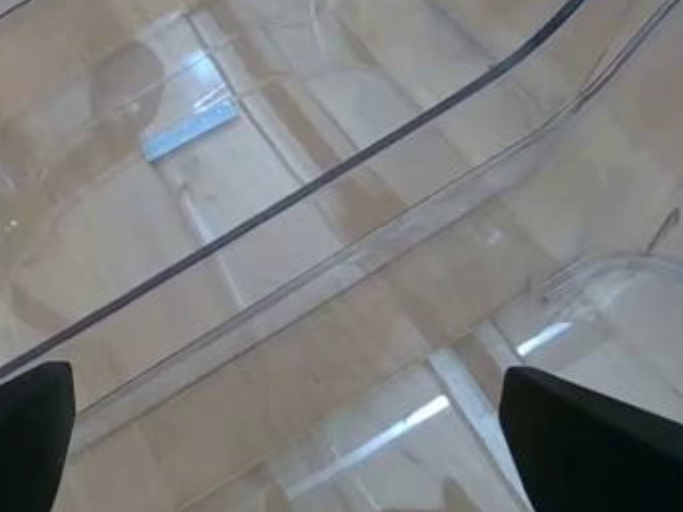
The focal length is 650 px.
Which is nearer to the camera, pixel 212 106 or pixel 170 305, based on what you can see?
pixel 170 305

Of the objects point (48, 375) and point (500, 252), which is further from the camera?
point (500, 252)

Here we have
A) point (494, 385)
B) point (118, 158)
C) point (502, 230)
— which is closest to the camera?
point (494, 385)

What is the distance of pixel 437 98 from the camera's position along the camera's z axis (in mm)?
245

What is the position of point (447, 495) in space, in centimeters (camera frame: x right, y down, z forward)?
(2.9, 6.8, 18.9)

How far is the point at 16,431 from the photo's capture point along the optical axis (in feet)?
0.253

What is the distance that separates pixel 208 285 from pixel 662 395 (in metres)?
0.140

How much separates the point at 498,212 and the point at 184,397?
120mm

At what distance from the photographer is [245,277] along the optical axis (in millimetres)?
221

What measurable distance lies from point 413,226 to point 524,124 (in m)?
0.053

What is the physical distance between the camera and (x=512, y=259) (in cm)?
21.6

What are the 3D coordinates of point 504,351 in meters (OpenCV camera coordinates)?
(0.048, 0.029, 0.205)

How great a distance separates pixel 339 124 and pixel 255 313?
7.9cm

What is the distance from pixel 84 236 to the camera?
233 millimetres

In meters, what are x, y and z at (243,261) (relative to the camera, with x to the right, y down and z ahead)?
(-0.035, 0.002, 0.223)

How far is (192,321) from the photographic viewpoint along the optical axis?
0.216 meters

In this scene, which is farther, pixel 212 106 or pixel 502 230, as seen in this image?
pixel 212 106

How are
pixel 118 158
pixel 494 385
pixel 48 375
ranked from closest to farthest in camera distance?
pixel 48 375, pixel 494 385, pixel 118 158

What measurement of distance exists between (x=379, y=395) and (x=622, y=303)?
77mm

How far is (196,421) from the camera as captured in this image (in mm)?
202

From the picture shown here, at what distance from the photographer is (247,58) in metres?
0.260

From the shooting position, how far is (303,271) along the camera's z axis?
0.722 feet

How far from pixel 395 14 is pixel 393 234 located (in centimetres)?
9.6
